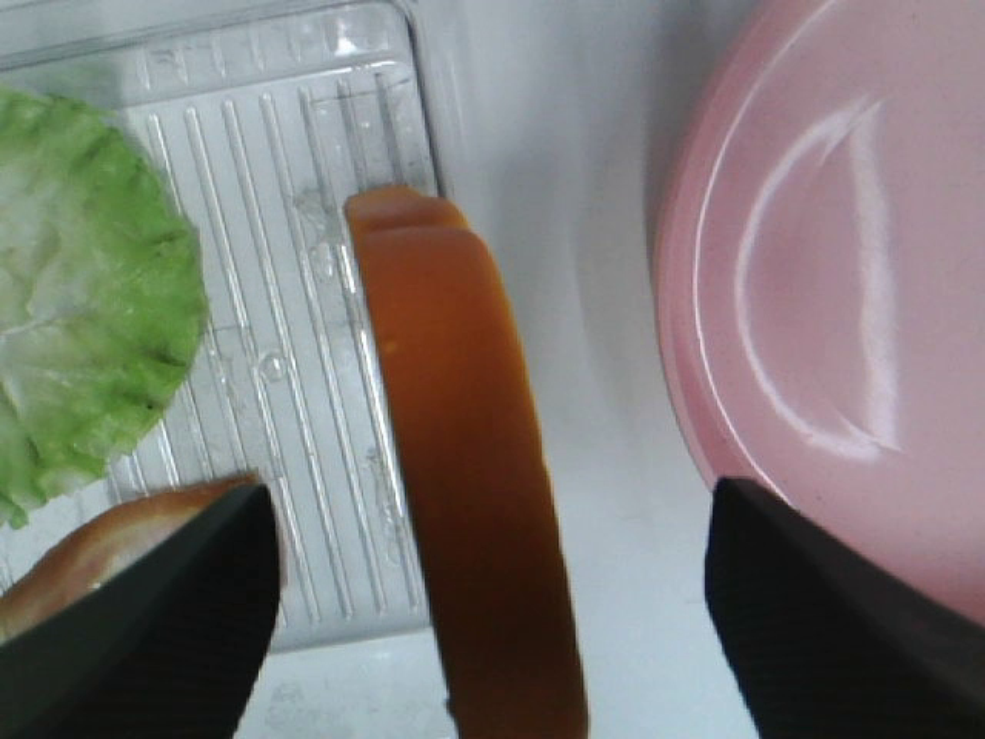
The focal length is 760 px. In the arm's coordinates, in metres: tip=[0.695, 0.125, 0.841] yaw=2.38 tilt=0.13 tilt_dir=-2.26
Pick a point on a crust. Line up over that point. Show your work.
Crust: at (479, 508)
Spot straight below the gripper: (489, 535)
Offset right in the image ≈ -0.002 m
Offset up in the image ≈ 0.016 m
Image right, in the arm's axes = (cos(yaw), sin(yaw)) = (cos(2.38), sin(2.38)) = (-0.724, 0.690)
Image up, in the arm's axes = (-sin(yaw), cos(yaw)) = (-0.690, -0.724)
Move = offset right × image right + offset up × image up = -0.002 × (-0.724, 0.690) + 0.016 × (-0.690, -0.724) = (-0.010, -0.013) m
New position = tip + move = (0.695, 0.125) + (-0.010, -0.013) = (0.685, 0.112) m
Distance to move = √((-0.010)² + (-0.013)²) = 0.016 m
Lined up already (within 0.02 m)? 0.016 < 0.02, so yes
